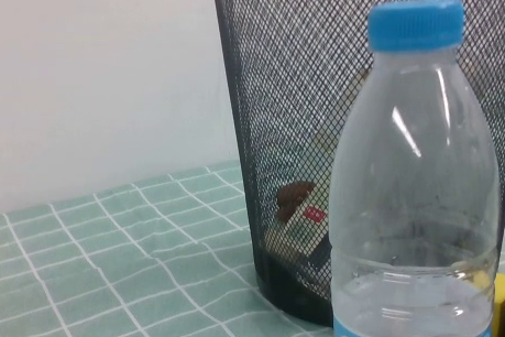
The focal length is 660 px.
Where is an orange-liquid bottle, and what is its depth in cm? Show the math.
Location: (415, 310)
Edge pixels: (331, 253), (497, 253)
Apparent size = 497 − 331 = 166 px
Physical size ≈ 6.1 cm
Distance from the camera = focal length × physical size ÷ apparent size = 660 × 6.1 ÷ 166 = 24.3 cm
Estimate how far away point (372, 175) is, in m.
0.238
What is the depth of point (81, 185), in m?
0.763
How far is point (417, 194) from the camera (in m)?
0.235
